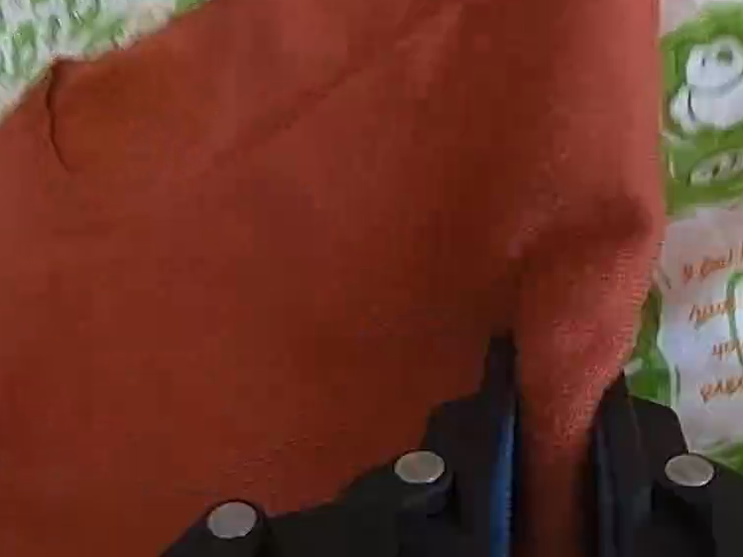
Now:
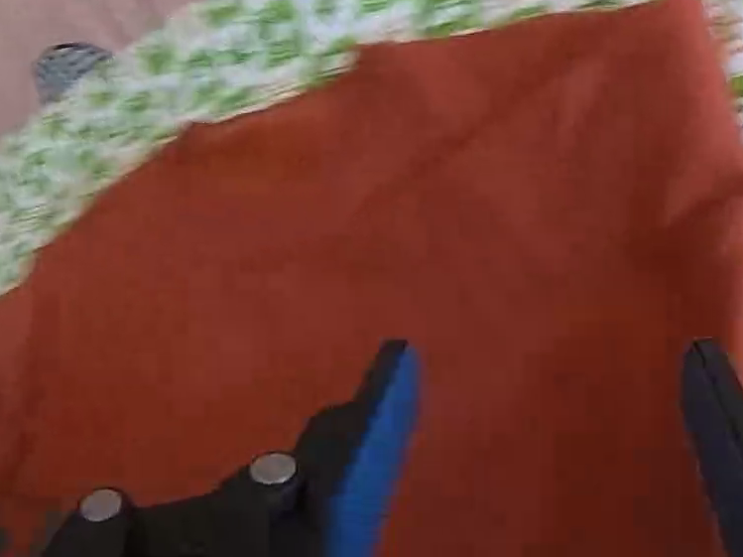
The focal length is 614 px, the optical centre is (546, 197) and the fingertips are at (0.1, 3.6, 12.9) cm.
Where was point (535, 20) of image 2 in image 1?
out of view
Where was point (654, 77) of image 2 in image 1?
[560, 13]
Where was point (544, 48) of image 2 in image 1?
out of view
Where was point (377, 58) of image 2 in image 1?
out of view
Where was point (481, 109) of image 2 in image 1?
[351, 49]
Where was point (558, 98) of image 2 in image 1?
[444, 35]
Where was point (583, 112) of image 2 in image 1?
[472, 58]
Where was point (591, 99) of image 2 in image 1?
[484, 39]
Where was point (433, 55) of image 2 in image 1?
out of view
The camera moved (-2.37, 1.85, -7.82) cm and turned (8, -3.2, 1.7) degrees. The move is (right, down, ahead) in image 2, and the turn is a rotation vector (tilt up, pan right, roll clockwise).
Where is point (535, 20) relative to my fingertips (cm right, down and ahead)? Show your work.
Same point in image 1: out of view, so can't triangulate
Depth ≈ 26.3 cm
Right of the camera ≈ -0.5 cm
Down from the camera ≈ -7.8 cm
Offset = (right, down, depth) - fingertips = (-0.5, -7.8, 26.3) - (0.1, 3.6, 12.9) = (-0.6, -11.4, 13.4) cm
Would the fingertips close on that exact spot? no
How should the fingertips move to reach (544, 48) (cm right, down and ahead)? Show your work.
Same point in image 1: out of view, so can't triangulate
Depth ≈ 25.2 cm
Right of the camera ≈ -0.1 cm
Down from the camera ≈ -6.3 cm
Offset = (right, down, depth) - fingertips = (-0.1, -6.3, 25.2) - (0.1, 3.6, 12.9) = (-0.2, -9.9, 12.3) cm
Would the fingertips close on that exact spot? no
